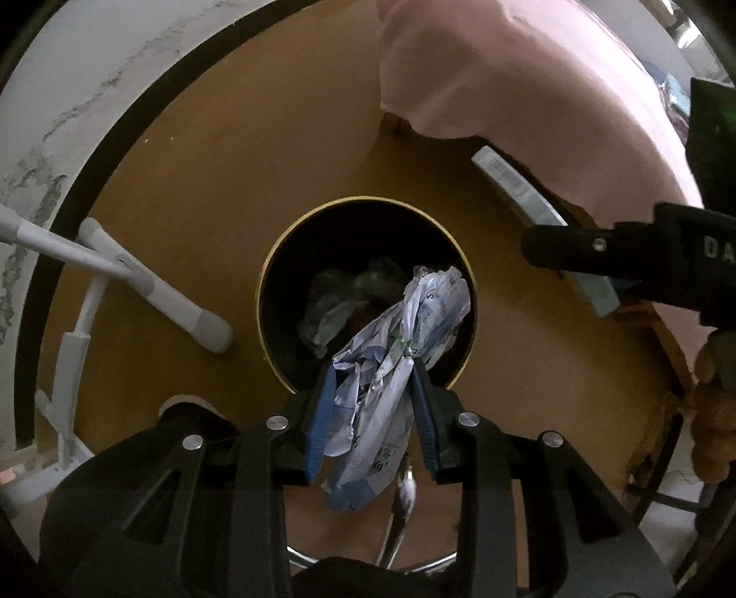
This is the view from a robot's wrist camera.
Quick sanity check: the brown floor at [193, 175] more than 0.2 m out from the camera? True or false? true
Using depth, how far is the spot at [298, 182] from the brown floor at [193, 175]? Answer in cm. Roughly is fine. ~24 cm
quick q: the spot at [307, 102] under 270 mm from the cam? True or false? false
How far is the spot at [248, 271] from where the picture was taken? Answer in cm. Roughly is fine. ~48 cm
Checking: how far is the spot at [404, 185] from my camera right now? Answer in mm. ~539 mm
